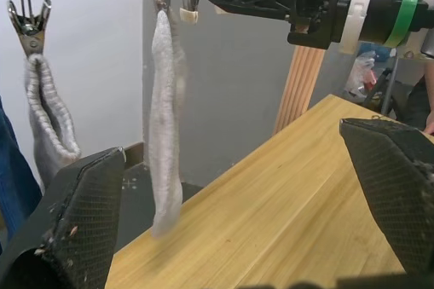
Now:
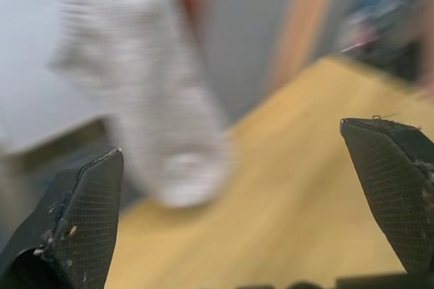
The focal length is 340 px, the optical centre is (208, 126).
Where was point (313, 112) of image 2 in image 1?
[317, 143]
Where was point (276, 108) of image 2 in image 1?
[283, 140]
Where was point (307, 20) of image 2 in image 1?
[310, 62]
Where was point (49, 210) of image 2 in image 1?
on the gripper
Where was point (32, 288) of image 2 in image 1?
on the gripper
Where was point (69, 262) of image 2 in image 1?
on the gripper
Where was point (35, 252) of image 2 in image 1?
on the gripper
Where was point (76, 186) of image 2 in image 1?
on the gripper
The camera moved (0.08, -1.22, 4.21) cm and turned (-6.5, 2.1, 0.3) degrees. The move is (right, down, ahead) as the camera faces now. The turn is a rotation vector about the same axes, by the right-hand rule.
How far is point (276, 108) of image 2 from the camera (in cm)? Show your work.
Match in image 1: (283, 140)
Lens distortion: small
Corrected for the turn = (283, 140) rotated by (6.5, -2.1, -0.3) degrees = (270, 101)
Parallax in y = 101 - 108 = -7 px, too small to triangulate
Estimated depth ≈ 42.3 cm
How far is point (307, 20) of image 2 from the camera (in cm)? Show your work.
Match in image 1: (310, 62)
Lens distortion: small
Corrected for the turn = (310, 62) rotated by (6.5, -2.1, -0.3) degrees = (299, 21)
Parallax in x = 299 - 307 = -8 px, too small to triangulate
Estimated depth ≈ 46.9 cm
